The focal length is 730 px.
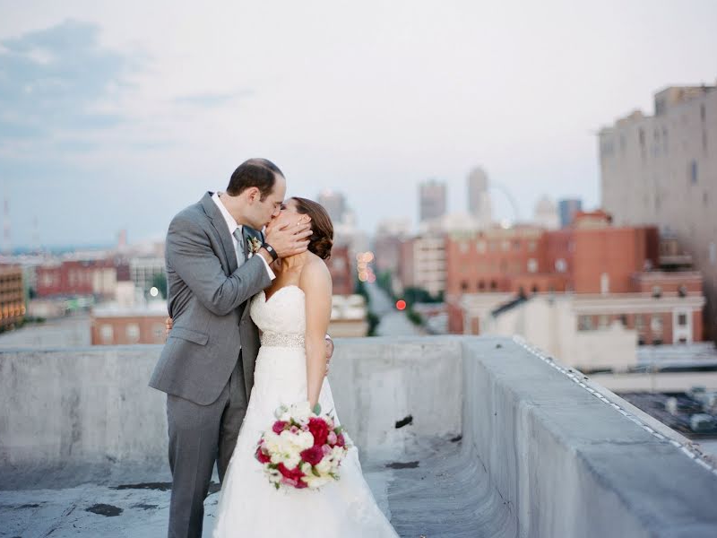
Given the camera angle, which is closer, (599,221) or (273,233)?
(273,233)

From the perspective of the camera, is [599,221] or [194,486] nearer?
[194,486]

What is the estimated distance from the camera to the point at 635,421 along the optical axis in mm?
3095

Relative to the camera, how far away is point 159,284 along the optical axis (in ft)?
177

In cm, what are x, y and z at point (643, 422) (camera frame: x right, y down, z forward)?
(119, 64, 307)

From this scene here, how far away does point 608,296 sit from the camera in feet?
163

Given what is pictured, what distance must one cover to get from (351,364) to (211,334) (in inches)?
89.9

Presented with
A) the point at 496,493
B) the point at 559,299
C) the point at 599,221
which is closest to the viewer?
the point at 496,493

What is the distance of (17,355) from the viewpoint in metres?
5.20

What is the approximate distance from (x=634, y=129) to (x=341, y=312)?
1219 inches

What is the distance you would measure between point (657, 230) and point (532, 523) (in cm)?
5728

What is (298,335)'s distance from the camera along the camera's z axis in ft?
11.1

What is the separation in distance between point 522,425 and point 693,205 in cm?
5564

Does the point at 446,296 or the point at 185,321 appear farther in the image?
the point at 446,296

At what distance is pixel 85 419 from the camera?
5.22 m

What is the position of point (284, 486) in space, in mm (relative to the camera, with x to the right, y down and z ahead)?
(-322, 946, 3194)

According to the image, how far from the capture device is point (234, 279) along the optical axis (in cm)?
315

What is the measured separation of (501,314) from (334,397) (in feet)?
120

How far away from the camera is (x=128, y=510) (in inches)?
175

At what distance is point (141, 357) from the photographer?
5245 millimetres

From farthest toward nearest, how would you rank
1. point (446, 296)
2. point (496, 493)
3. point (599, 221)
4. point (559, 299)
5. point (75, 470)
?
point (446, 296) > point (599, 221) > point (559, 299) > point (75, 470) > point (496, 493)

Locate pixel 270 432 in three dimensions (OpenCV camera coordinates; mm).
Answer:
(-362, 671, 3011)

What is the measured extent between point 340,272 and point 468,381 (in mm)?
72157
